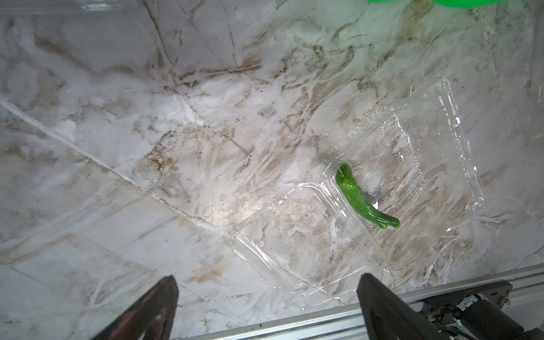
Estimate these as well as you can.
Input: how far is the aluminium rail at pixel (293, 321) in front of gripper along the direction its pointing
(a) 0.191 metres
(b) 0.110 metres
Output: b
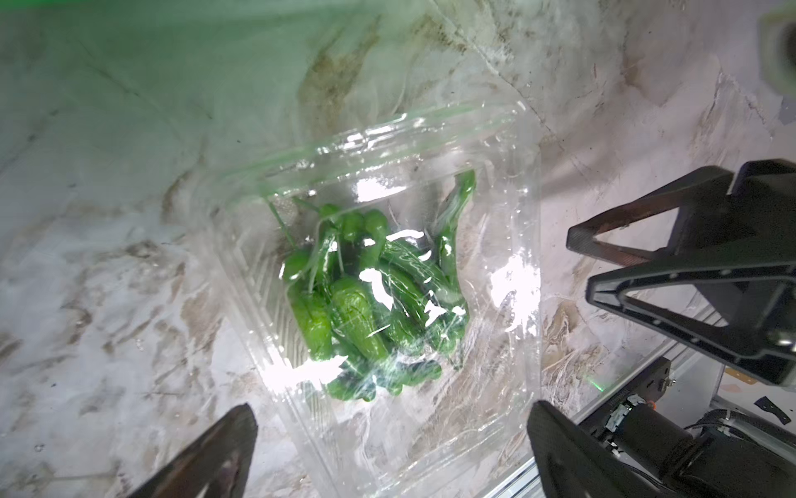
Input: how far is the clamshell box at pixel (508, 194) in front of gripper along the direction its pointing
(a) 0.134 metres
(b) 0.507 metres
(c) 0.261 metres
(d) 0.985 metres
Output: a
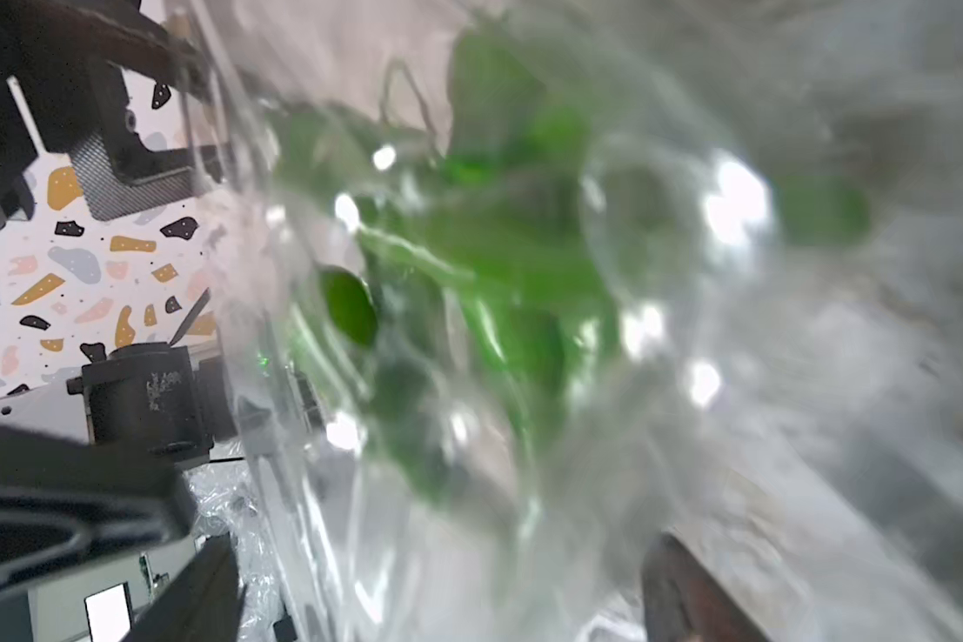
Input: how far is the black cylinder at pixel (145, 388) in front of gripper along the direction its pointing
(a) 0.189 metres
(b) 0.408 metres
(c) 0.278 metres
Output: c
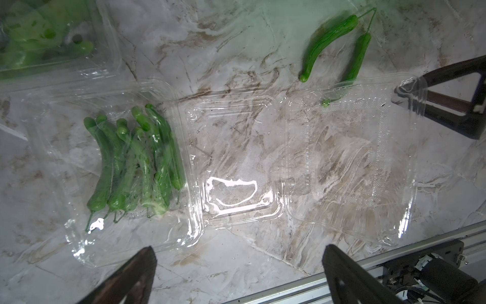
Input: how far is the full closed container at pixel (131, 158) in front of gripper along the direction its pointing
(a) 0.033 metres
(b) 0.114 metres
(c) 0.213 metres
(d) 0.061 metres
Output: b
